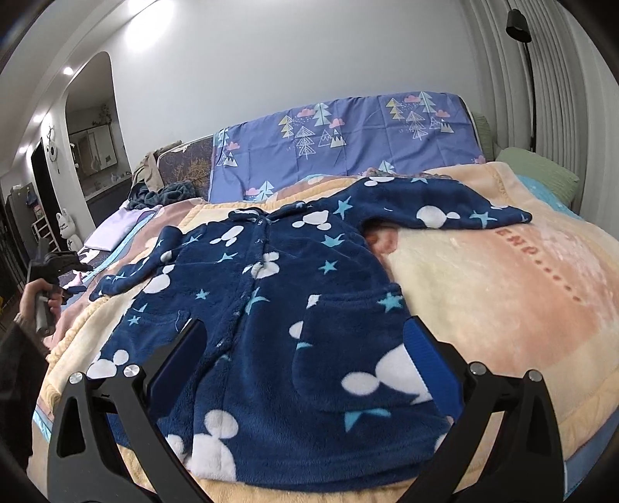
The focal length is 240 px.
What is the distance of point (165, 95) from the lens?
1.193 meters

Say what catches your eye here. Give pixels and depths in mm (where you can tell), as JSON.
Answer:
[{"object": "plush blanket", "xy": [484, 270], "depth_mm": 253}, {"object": "arched doorway", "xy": [92, 127]}, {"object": "purple tree-print sheet", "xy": [348, 143], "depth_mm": 1074}, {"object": "floor lamp", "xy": [520, 27]}]

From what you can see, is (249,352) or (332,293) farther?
(332,293)

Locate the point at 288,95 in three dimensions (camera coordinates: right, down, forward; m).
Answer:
(-0.101, -0.881, 1.142)

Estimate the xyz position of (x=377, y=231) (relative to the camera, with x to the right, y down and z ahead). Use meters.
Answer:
(0.123, -0.035, 0.403)

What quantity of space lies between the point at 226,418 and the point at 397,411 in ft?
0.439

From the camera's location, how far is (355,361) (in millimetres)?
191

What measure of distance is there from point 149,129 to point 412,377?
6.563 feet

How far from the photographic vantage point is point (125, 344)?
243 millimetres

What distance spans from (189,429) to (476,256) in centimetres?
39.8

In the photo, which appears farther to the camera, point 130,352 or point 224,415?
point 130,352

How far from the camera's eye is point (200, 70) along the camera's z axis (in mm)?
1094

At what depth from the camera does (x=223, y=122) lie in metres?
1.264

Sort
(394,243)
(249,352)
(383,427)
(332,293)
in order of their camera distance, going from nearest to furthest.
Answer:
(383,427) → (249,352) → (332,293) → (394,243)

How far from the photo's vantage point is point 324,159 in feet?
3.612

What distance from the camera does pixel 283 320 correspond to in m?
0.254

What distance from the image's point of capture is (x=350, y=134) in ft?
3.501

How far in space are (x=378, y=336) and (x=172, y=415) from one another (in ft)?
0.684
